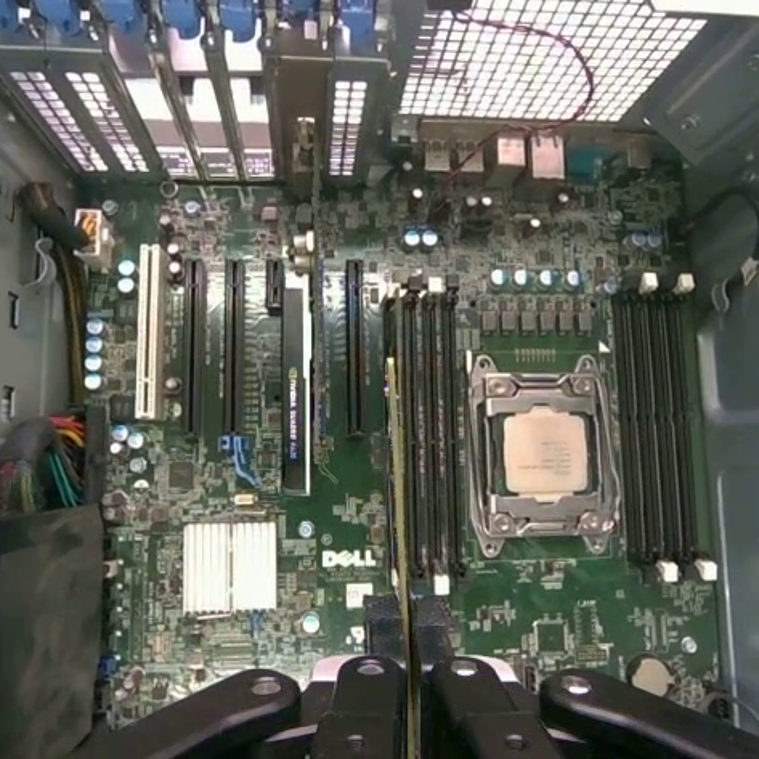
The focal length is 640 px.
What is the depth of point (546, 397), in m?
0.328
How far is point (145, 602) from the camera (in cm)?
30.5
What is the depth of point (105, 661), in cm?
29.7
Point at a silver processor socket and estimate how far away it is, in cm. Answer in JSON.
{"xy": [547, 454], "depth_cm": 32.3}
